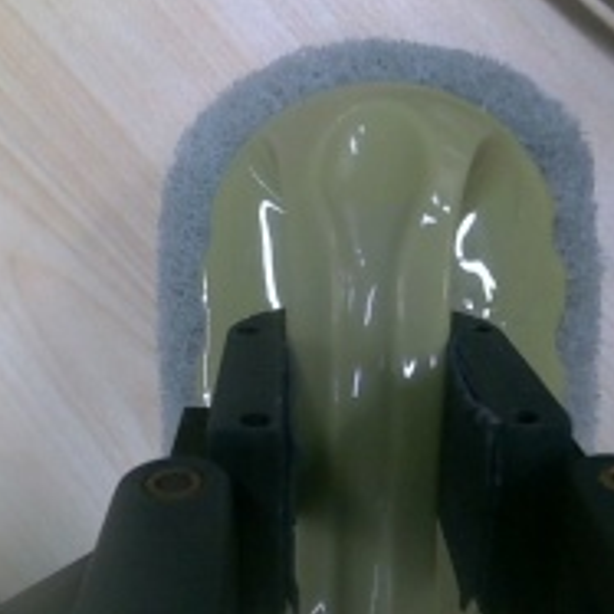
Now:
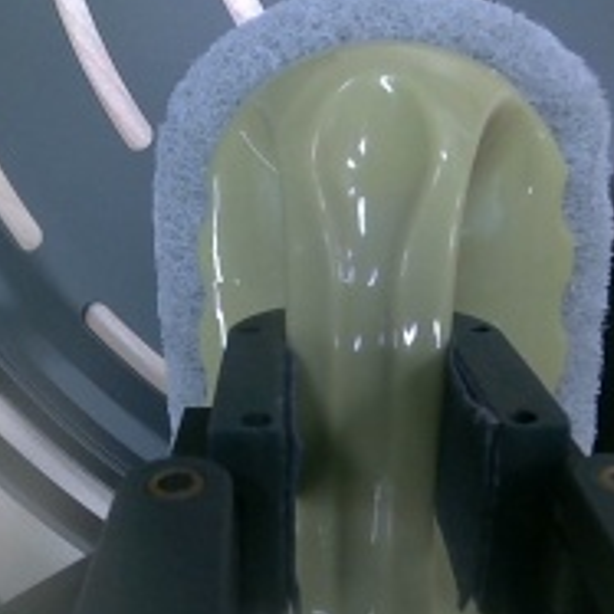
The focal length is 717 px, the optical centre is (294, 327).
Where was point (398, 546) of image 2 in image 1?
moved
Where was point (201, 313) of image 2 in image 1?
moved
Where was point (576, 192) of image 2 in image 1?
moved
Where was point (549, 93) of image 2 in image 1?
moved
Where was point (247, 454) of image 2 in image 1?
on the gripper
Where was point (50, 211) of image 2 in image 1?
out of view
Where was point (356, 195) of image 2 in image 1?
moved
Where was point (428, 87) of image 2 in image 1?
moved
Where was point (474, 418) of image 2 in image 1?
on the gripper
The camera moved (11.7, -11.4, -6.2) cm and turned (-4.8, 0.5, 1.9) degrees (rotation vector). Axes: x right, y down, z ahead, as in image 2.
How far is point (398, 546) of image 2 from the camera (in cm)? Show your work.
Same point in image 1: it moved, so can't triangulate
Depth ≈ 9.4 cm
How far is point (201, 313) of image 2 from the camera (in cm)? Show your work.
Same point in image 1: it moved, so can't triangulate
Depth ≈ 12.9 cm
